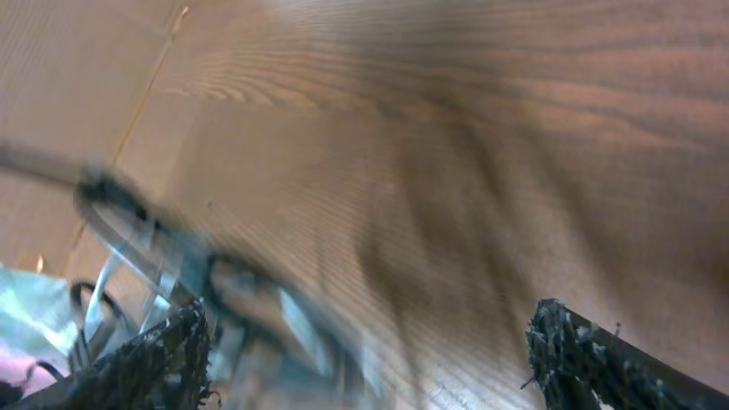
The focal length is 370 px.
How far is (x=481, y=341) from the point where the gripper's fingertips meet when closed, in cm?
11.7

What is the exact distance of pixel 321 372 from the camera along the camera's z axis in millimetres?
249

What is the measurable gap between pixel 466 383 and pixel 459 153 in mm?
131

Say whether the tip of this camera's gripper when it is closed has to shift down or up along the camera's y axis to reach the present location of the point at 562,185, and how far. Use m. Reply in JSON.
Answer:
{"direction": "up", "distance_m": 0.044}

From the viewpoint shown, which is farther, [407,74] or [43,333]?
[43,333]

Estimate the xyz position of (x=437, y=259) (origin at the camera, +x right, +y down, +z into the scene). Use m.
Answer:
(0.045, 0.033, 0.219)

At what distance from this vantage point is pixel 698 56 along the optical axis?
0.165 metres

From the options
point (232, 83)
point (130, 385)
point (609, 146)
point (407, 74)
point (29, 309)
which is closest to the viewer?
point (130, 385)

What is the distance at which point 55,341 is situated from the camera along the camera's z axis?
0.852 meters

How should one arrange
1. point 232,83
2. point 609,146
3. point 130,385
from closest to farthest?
point 130,385 → point 609,146 → point 232,83

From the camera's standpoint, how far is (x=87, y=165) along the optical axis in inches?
31.67

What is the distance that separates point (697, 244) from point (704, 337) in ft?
0.116

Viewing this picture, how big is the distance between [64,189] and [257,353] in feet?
2.495

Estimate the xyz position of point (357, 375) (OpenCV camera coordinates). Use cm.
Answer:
(-0.3, 10.8, 23.0)

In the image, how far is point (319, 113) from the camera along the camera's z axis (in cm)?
35.0

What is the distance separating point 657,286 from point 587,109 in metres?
0.091

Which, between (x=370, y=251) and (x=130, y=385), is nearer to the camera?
(x=130, y=385)

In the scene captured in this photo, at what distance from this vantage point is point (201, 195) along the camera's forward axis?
0.468 meters

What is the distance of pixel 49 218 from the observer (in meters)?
0.788

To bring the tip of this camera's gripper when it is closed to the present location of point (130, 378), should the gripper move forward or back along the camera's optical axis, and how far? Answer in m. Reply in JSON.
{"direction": "back", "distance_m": 0.027}

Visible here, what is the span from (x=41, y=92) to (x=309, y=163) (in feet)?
2.404

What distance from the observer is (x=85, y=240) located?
78.6cm

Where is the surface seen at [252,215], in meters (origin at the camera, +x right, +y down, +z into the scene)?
(-0.109, 0.012, 0.371)

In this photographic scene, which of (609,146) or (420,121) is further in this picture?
(420,121)

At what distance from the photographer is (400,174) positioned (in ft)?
0.850

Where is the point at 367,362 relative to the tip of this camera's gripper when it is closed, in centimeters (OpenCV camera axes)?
(0.4, 6.4, 13.4)

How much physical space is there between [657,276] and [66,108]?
0.978 metres
